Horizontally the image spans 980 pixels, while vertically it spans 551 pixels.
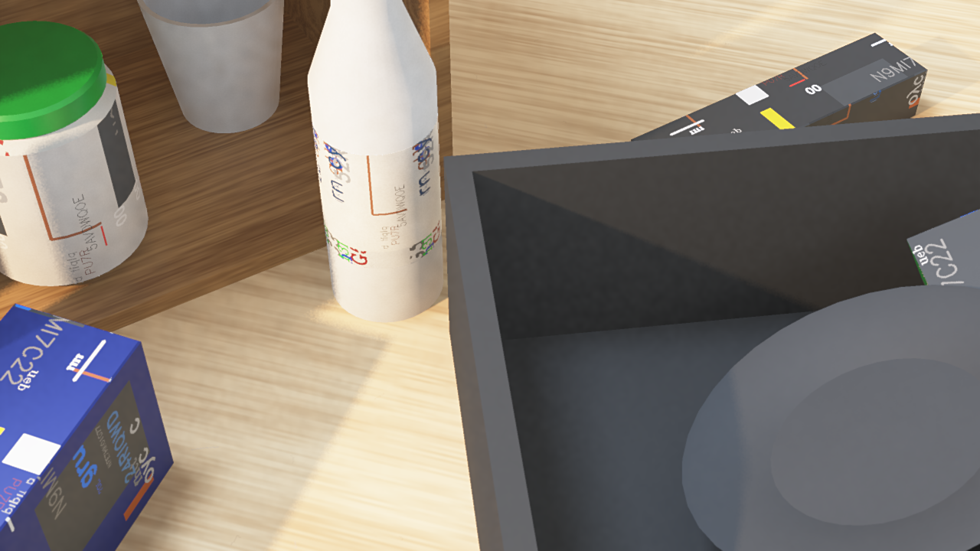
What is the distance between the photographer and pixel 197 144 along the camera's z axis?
81.2 cm

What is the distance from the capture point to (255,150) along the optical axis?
80.9cm

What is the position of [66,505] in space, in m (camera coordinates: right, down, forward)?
(-0.175, 0.095, 0.579)

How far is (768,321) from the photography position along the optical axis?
28.58 inches

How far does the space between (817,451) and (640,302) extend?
146mm

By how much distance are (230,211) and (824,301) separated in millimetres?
325

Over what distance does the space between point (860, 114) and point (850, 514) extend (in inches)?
12.84

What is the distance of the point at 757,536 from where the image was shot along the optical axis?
55.8cm

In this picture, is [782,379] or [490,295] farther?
[782,379]

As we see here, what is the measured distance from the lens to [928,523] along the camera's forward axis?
1.727ft

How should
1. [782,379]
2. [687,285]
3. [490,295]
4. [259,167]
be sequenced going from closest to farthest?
[490,295], [782,379], [687,285], [259,167]

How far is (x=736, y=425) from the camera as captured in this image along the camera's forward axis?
24.28 inches

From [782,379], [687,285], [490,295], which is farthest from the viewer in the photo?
[687,285]

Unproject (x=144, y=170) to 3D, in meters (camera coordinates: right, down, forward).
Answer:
(-0.197, -0.060, 0.796)

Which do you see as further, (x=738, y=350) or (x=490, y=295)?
(x=738, y=350)

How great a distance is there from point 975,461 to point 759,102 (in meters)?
0.308

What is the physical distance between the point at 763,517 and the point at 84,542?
0.946 ft

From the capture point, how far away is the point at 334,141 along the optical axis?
64.9 cm

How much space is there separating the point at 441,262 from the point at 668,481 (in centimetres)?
16.9

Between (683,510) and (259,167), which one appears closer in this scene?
(683,510)

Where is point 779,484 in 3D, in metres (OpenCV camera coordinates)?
(0.122, 0.088, 0.587)

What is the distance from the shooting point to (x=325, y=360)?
0.711 metres

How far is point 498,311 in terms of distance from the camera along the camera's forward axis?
0.701 m
